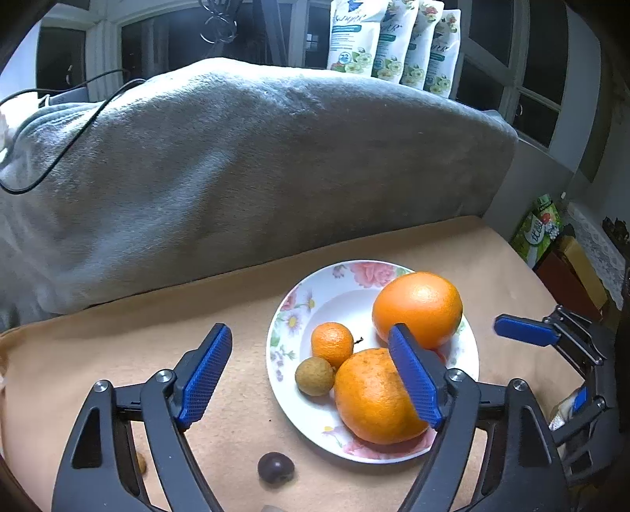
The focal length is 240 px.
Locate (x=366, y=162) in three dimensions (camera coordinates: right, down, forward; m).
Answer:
(0.051, -0.090, 0.203)

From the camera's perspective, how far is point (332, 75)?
0.151m

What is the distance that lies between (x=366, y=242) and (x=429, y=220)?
12.1 cm

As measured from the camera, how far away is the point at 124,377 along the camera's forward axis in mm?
152

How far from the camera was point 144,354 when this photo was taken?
17.0 centimetres

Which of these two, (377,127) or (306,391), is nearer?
(306,391)

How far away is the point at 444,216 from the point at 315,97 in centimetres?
27.0

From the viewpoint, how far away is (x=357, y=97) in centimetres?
15.9

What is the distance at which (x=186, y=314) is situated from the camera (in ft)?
0.666

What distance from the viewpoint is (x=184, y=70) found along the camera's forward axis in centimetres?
11.9

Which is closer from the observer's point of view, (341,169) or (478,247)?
(341,169)

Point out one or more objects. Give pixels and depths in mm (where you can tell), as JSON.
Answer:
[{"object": "small mandarin", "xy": [332, 344], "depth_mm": 168}, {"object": "black cable", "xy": [59, 158]}, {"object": "flowered white plate", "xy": [315, 292], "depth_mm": 212}, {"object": "green carton", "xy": [540, 232]}, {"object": "grey blanket-covered backrest", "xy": [236, 166], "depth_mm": 154}, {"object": "brown longan", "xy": [314, 376], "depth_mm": 147}]

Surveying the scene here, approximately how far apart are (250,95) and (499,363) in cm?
32.9

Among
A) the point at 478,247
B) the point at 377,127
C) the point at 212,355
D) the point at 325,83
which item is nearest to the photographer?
the point at 212,355

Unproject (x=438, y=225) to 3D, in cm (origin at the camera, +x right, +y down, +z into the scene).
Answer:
(18.7, -5.3, 31.8)

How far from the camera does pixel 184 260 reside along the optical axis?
0.599ft

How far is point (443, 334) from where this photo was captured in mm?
156

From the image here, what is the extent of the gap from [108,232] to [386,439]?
0.788ft
